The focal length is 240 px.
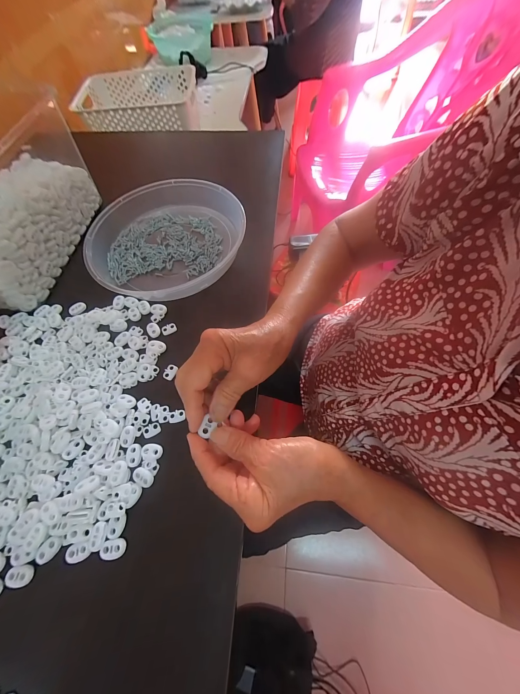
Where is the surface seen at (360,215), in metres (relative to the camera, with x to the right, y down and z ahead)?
(0.119, -0.155, 0.284)

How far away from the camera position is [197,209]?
0.426 meters

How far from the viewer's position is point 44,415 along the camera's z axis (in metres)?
0.271

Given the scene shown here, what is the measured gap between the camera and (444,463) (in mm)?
193

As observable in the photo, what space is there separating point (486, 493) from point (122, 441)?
326mm

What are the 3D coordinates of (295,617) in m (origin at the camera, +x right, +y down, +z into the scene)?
(0.111, 0.831, 0.739)

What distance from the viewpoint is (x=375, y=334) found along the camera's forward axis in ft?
0.794

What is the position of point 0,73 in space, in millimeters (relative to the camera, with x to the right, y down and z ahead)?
(-601, -632, 555)

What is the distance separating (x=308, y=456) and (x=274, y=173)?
0.518 m

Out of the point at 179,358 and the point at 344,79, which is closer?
the point at 179,358

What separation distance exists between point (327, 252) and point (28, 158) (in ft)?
1.734

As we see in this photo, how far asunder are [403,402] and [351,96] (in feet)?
4.619

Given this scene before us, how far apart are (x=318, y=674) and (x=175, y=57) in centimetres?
215.9

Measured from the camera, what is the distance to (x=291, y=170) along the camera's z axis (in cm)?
151.7

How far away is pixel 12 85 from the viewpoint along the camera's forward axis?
58.1cm

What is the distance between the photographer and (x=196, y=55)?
93.7 cm

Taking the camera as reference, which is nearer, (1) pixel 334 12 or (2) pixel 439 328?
(2) pixel 439 328

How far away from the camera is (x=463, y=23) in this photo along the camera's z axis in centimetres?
80.7

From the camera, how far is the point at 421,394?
8.08 inches

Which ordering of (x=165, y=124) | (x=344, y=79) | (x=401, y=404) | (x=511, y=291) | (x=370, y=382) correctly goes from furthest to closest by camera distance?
(x=344, y=79)
(x=165, y=124)
(x=370, y=382)
(x=401, y=404)
(x=511, y=291)

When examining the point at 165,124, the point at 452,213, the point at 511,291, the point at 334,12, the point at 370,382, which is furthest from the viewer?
the point at 334,12

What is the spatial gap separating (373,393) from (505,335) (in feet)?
0.426

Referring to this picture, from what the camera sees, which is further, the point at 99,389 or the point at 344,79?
the point at 344,79
